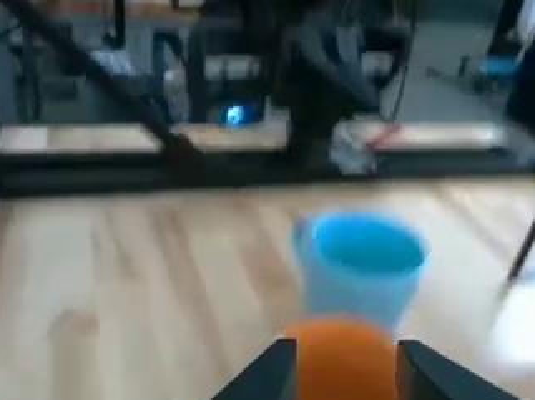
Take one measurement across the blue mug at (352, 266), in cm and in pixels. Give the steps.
Real size ≈ 8.9 cm
Endpoints: (297, 256), (418, 280)
Size in the image = sqrt((418 - 297)^2 + (280 - 256)^2) = 123 px
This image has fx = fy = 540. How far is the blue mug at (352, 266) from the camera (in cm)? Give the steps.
Depth = focal length * real size / size in the image = 540 * 8.9 / 123 = 39.1 cm
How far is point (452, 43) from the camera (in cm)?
498.2
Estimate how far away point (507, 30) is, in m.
4.510
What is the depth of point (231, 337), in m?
0.430
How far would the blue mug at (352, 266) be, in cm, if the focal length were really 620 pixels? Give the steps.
Depth = focal length * real size / size in the image = 620 * 8.9 / 123 = 44.9 cm
